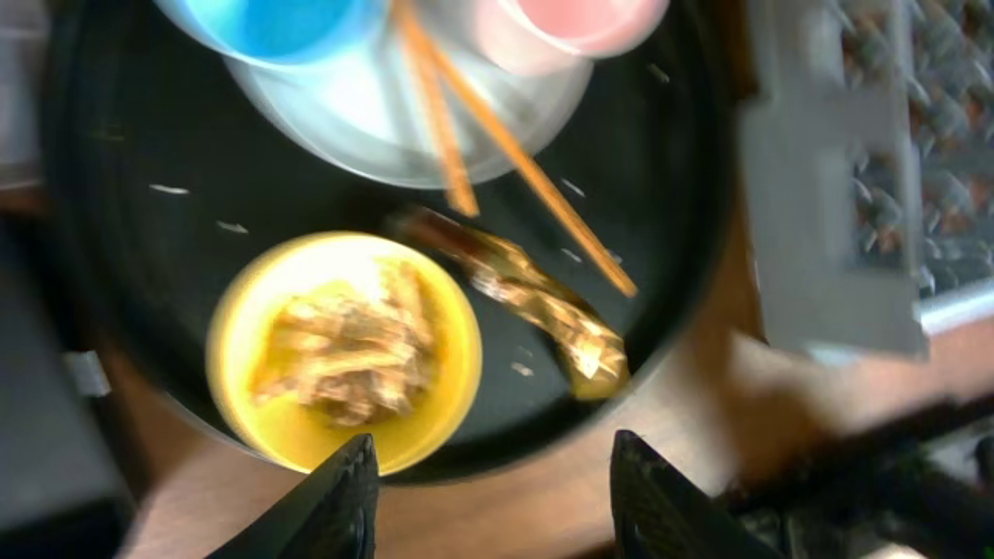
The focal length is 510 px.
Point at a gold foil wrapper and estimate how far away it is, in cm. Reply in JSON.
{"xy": [505, 274], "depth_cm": 27.6}
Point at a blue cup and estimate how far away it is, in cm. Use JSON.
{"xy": [288, 36], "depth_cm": 18.8}
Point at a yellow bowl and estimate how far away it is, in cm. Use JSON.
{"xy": [319, 258], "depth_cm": 25.4}
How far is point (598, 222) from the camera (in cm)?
30.9
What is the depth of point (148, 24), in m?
0.247
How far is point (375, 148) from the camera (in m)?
0.271
